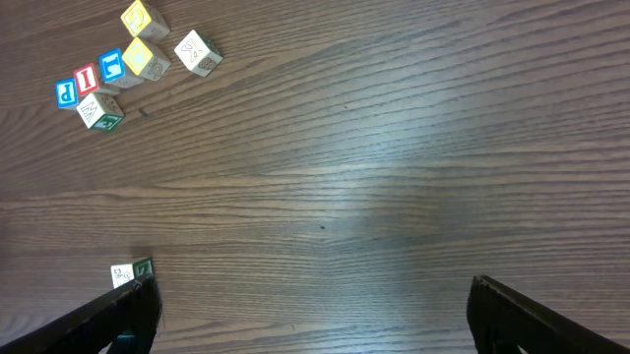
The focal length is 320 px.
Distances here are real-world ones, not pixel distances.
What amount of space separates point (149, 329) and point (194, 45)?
0.30 metres

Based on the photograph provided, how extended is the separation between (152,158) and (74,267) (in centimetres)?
19.3

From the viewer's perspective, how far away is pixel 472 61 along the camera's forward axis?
28.2 centimetres

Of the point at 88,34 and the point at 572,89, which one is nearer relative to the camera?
the point at 572,89

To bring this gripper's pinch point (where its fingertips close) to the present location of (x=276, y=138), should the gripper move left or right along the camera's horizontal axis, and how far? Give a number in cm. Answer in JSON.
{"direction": "left", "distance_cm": 3.7}

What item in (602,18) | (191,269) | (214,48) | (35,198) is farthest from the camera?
(35,198)

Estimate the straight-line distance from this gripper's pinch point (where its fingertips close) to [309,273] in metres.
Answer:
0.25

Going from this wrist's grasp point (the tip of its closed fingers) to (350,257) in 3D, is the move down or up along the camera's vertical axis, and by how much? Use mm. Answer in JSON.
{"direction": "down", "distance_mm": 47}

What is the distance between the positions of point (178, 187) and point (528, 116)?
35.9cm

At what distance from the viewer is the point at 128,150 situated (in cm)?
38.3

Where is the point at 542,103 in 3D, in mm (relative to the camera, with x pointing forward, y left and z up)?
(270, -197, 62)

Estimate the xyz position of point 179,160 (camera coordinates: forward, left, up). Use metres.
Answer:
(0.366, 0.152, 0.017)

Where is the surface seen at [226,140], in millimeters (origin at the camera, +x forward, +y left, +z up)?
(348, 93, 39)

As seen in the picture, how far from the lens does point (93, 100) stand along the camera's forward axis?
13.98 inches

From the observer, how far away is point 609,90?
0.843 ft

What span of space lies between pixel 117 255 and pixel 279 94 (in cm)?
28.6

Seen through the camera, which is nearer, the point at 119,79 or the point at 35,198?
the point at 119,79

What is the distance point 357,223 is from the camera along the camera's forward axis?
31.6 centimetres

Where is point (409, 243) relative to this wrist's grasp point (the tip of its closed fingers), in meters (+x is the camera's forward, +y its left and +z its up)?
(0.209, -0.093, -0.030)

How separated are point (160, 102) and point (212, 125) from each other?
0.07 metres

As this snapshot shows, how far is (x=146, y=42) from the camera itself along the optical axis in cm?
34.0

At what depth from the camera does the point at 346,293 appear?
1.060 ft

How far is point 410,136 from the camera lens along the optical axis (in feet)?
0.98

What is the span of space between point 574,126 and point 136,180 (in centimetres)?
45.0

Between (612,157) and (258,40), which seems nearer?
(612,157)

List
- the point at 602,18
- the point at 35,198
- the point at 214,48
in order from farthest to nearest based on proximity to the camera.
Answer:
the point at 35,198 > the point at 214,48 > the point at 602,18

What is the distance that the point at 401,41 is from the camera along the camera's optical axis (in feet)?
0.97
